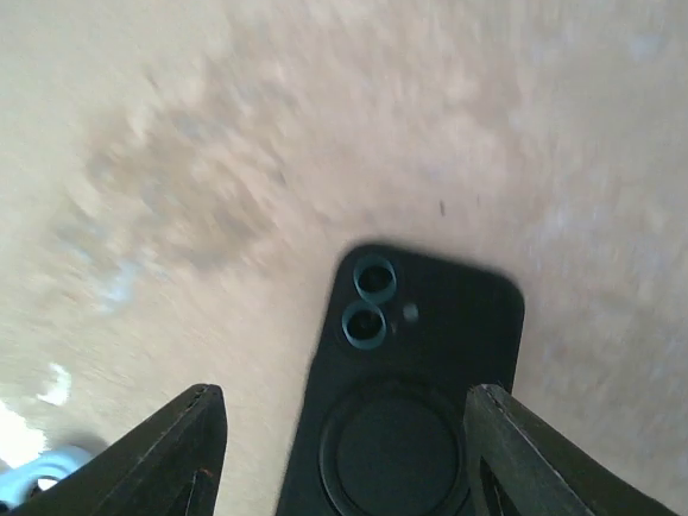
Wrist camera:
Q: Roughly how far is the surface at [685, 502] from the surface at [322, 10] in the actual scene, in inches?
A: Around 10.0 inches, point to point.
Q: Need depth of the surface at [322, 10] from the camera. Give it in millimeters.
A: I'd estimate 214 millimeters.
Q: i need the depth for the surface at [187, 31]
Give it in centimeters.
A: 21.0 centimeters.
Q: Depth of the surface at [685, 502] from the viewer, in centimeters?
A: Its depth is about 17.8 centimeters.
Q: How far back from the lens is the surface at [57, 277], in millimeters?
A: Looks like 188 millimeters.
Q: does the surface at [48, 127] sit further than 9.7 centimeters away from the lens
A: Yes.
